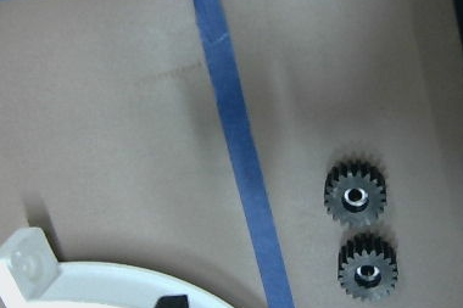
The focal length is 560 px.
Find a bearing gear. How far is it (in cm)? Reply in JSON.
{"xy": [367, 257], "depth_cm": 20.5}
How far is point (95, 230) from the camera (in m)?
0.212
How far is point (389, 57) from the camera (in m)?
0.188
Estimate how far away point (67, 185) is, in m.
0.207
